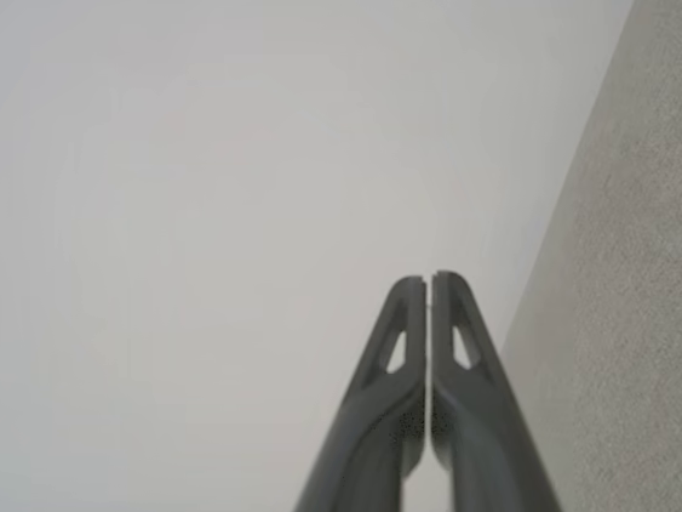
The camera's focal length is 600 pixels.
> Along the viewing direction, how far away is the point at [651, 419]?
Approximately 250 mm.
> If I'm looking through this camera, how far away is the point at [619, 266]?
Approximately 295 mm.
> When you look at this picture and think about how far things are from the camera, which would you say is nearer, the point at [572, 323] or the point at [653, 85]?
The point at [653, 85].
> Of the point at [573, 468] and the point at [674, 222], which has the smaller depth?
The point at [674, 222].
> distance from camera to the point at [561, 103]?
Approximately 543 mm.
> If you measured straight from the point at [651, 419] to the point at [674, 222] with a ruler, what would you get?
Approximately 85 mm.
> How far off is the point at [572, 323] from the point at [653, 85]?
Approximately 148 mm.
